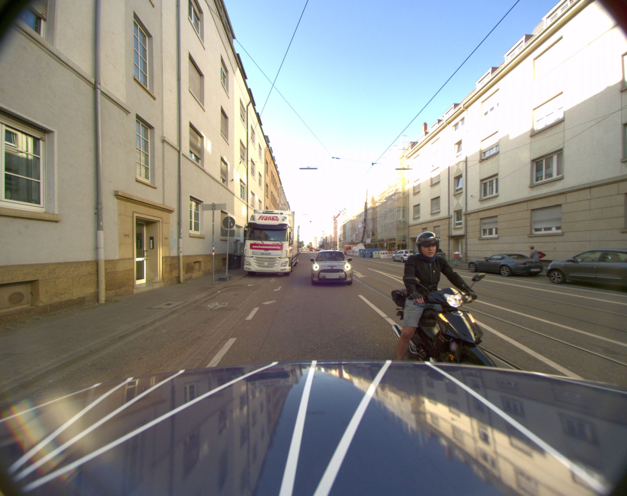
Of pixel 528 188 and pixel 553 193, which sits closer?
pixel 553 193

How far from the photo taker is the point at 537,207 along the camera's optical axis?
14.0 meters

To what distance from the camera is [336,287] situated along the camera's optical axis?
928 cm

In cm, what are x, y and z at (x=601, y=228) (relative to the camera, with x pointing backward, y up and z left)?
(-1095, 111, -1426)

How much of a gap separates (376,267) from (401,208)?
17134 mm

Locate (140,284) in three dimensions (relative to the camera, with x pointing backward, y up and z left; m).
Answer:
(-7.69, -1.20, 6.07)

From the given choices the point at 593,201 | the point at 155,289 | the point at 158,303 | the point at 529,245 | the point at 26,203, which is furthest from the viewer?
the point at 529,245

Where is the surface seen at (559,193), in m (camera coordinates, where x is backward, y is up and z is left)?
(-12.66, 3.24, -14.08)

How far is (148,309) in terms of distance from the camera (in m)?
5.68

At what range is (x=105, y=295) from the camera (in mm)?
5781

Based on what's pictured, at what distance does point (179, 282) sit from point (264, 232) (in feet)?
14.8

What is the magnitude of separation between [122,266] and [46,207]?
7.21 feet

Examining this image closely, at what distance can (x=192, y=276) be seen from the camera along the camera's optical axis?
10.3 metres

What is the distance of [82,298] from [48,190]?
2450 mm

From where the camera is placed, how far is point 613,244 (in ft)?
34.6

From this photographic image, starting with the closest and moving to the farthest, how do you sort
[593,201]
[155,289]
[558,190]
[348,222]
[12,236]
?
[12,236]
[155,289]
[593,201]
[558,190]
[348,222]

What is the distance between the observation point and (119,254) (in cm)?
623

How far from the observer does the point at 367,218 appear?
147 feet

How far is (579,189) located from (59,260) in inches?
831

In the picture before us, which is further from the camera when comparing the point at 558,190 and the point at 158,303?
the point at 558,190

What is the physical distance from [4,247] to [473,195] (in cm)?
2521

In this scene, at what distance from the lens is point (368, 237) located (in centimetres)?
4484

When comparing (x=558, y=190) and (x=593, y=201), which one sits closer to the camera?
(x=593, y=201)
